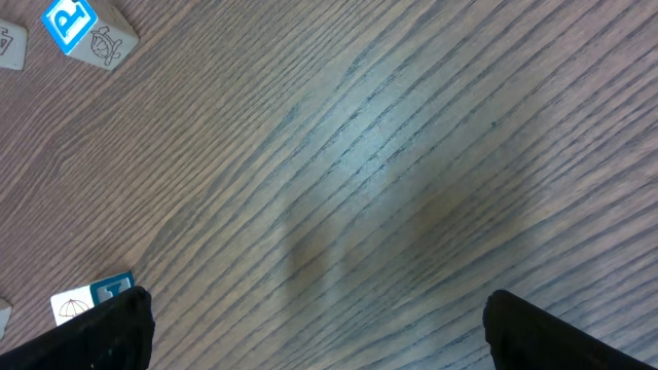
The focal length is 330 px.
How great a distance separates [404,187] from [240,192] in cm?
9.5

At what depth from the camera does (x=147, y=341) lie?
8.9 centimetres

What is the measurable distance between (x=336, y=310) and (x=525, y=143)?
13.0 centimetres

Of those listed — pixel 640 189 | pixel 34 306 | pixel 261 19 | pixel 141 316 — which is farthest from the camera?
pixel 34 306

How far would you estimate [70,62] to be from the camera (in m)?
0.23

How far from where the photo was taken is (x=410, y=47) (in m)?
0.17

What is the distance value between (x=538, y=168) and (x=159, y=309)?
0.764 ft

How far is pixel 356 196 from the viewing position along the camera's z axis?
180mm

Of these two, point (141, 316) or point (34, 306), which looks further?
point (34, 306)

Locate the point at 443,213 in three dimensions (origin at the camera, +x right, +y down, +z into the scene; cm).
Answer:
(6.0, 1.5, 16.9)

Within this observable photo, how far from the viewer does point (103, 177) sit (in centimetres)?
22.1

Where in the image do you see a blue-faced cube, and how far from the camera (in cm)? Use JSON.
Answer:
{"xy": [83, 26], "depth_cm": 18.8}

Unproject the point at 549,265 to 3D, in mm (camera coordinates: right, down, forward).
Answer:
(107, 39, 158)

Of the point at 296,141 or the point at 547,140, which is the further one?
the point at 296,141

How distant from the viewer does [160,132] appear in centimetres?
20.9

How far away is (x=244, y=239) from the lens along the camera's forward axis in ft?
0.65

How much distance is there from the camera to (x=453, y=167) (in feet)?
0.55
